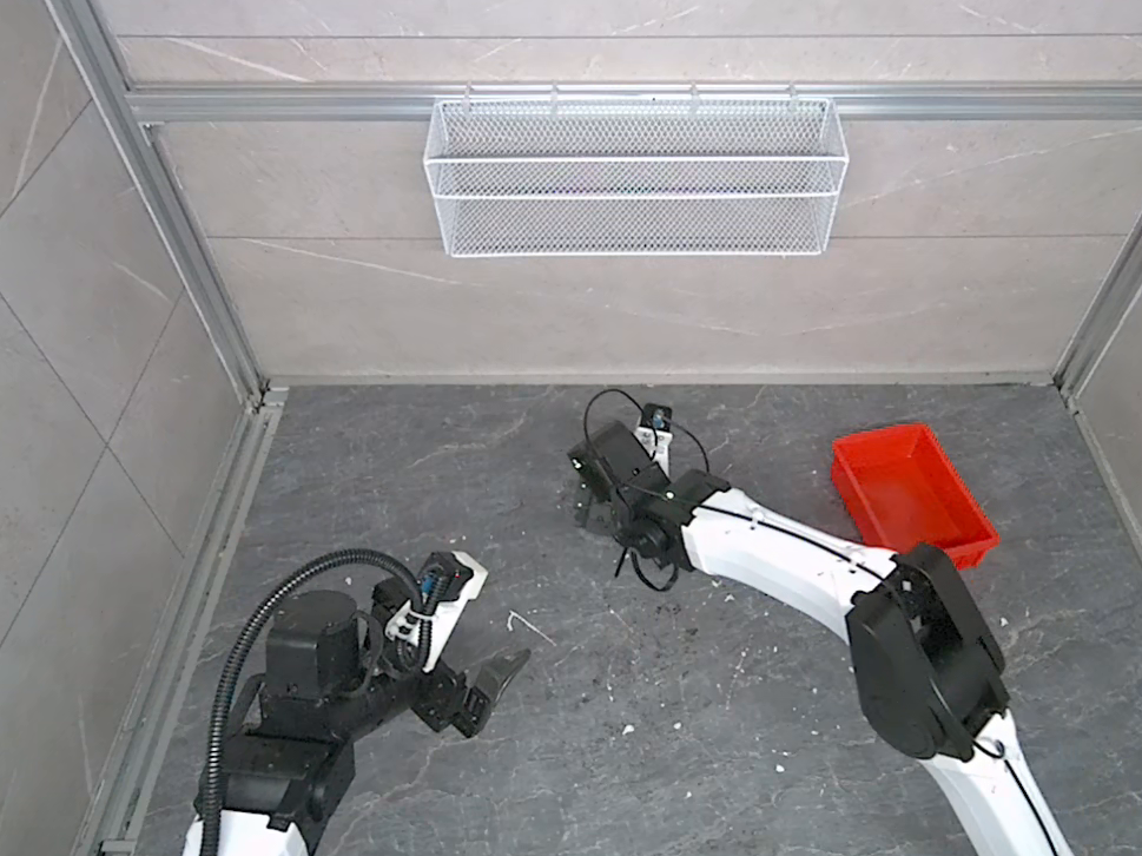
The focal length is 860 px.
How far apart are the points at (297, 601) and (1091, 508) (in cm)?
96.5
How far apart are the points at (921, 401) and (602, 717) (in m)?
0.648
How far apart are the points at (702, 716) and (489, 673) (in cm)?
31.2
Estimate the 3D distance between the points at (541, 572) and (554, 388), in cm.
30.9
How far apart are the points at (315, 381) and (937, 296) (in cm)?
89.6
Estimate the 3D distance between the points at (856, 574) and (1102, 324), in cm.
79.6
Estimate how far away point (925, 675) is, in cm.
58.2
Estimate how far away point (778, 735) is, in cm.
90.5
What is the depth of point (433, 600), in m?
0.646
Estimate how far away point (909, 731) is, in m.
0.596
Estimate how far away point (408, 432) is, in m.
1.177
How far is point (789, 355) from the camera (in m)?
1.251
